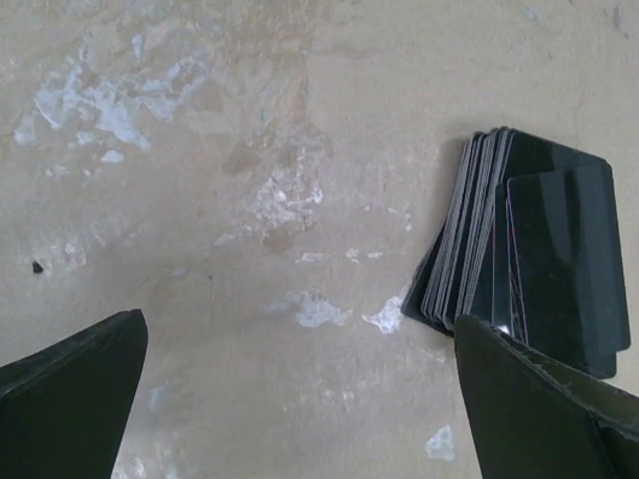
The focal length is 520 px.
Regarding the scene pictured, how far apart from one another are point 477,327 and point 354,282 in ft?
0.349

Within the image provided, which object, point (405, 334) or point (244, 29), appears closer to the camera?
point (244, 29)

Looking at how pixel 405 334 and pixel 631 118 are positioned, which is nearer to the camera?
pixel 405 334

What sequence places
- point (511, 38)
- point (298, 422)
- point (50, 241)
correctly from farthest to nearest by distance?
1. point (511, 38)
2. point (298, 422)
3. point (50, 241)

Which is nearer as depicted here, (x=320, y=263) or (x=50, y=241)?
(x=50, y=241)

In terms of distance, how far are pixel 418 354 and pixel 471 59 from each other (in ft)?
0.464

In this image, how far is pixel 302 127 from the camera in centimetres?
22.6

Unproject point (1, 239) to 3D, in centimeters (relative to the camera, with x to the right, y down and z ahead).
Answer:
(-12.1, 0.0, 19.8)

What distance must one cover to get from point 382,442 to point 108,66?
0.201 metres

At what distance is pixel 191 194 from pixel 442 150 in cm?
11.6

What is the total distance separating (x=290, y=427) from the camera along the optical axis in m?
0.228

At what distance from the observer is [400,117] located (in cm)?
23.7

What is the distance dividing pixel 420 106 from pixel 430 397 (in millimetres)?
136

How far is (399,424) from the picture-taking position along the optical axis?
241 mm

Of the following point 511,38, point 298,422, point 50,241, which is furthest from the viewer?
point 511,38

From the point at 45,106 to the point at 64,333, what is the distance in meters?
0.089

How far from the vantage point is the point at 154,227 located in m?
0.212

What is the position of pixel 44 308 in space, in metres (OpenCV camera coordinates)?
(-0.107, 0.027, 0.203)

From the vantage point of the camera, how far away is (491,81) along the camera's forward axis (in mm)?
248

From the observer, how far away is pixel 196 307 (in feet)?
0.711

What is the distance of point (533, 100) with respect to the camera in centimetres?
25.4

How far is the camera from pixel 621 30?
266mm

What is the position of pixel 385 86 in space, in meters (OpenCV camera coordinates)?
(0.030, -0.069, 0.235)
